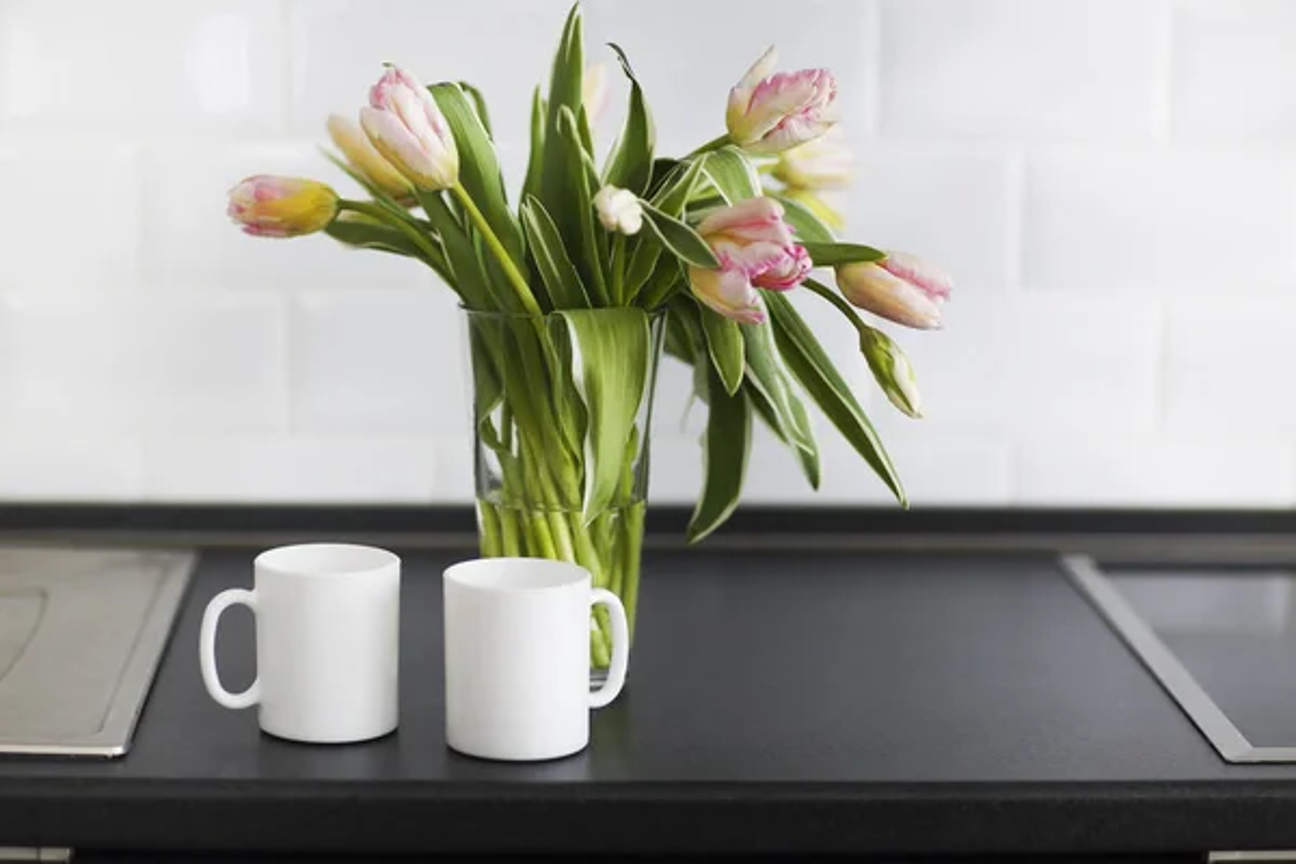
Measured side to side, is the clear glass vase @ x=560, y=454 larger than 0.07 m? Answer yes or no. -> Yes.
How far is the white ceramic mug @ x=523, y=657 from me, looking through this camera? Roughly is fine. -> 1.4 m.
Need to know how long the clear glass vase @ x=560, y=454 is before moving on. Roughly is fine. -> 0.2 m.
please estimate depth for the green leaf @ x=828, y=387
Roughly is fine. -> 1.5 m.
